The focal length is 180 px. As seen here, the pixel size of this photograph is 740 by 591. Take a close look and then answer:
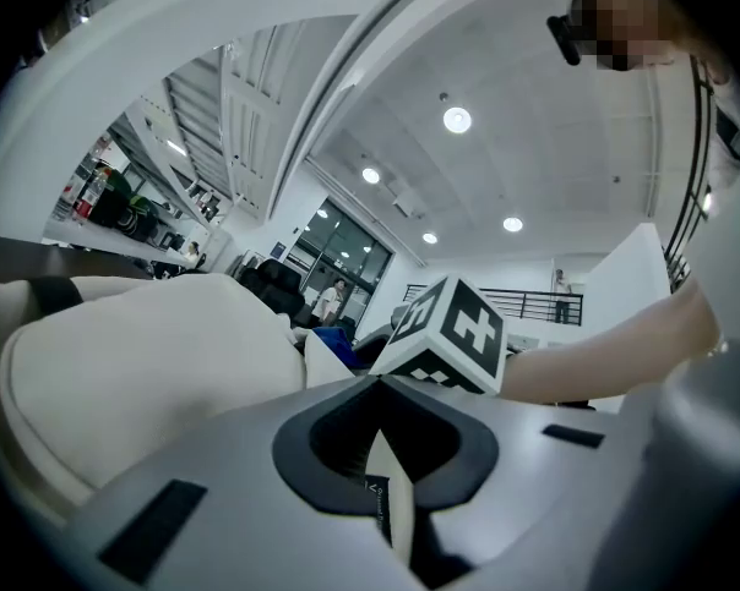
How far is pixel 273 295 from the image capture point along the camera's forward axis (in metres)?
1.262

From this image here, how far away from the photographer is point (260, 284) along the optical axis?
4.023ft

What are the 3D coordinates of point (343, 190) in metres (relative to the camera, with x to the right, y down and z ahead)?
(-0.855, -3.329, 5.276)

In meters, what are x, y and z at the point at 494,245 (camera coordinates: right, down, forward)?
(4.199, -1.674, 5.330)

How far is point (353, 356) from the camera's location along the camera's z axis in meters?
0.233

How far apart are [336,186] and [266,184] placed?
316.5cm

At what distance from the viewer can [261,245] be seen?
15.226ft

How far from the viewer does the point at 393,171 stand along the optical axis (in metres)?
4.958

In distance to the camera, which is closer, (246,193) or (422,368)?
(422,368)

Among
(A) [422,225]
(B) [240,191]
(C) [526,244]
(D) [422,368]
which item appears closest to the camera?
(D) [422,368]

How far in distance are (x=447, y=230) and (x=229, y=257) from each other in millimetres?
6858

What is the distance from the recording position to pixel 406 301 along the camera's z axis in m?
6.903

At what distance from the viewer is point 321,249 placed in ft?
19.187

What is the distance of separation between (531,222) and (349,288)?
614.5 centimetres

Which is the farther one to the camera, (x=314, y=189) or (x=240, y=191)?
(x=314, y=189)

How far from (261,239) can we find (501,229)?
7138 mm

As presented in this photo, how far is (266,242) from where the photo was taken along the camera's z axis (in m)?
4.703

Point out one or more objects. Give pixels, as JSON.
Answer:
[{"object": "backpack", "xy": [400, 507]}]
